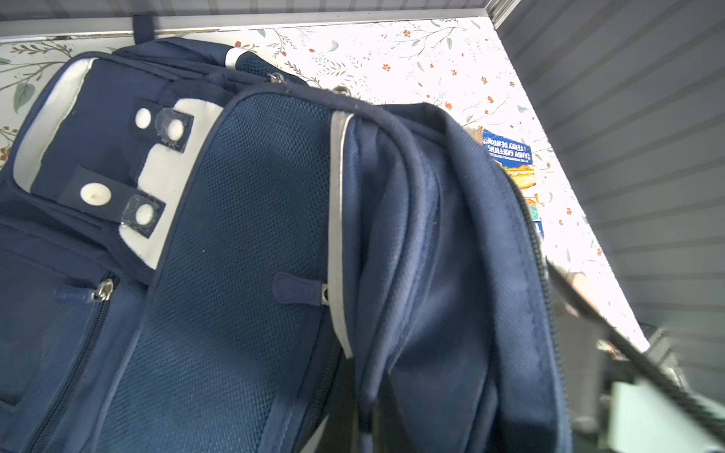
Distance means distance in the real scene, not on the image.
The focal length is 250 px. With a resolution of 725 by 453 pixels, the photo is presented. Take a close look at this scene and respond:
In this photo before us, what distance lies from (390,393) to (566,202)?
1.933 feet

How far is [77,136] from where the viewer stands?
215mm

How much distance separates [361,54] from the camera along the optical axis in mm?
418

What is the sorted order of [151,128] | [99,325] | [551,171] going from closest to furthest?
[99,325] < [151,128] < [551,171]

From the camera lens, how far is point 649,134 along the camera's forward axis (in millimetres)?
441

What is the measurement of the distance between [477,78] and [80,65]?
1.851 ft

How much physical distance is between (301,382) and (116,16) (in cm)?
48.0

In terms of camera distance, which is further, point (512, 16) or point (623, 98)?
point (512, 16)

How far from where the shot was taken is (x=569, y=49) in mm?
505

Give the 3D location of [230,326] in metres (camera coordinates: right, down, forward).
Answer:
(-0.066, 0.047, 0.128)

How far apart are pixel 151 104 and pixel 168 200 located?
8.4 centimetres

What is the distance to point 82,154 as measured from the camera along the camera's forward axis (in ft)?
0.693

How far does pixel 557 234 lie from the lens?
0.473m

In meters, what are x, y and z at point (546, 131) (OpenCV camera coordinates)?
(0.423, -0.201, 0.581)

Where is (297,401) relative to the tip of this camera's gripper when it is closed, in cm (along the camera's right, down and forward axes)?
(-2.9, 2.4, 2.2)

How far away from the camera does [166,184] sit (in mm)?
193

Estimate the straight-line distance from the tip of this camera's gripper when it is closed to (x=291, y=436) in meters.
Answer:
0.054

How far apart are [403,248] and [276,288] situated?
0.226 ft

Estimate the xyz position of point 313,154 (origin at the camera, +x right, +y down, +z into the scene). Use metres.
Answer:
(-0.023, -0.032, 0.122)

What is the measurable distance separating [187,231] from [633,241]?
28.84 inches

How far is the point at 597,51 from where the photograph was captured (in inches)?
18.49

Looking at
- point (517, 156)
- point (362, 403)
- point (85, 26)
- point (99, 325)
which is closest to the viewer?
point (362, 403)

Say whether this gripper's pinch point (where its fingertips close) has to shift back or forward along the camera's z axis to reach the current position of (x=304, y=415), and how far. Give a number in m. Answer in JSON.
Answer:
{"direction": "forward", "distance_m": 0.021}

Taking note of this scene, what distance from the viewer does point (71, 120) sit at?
0.217 meters

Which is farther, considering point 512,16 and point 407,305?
point 512,16

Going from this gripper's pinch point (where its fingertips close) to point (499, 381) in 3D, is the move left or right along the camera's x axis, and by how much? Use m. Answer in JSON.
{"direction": "right", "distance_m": 0.043}
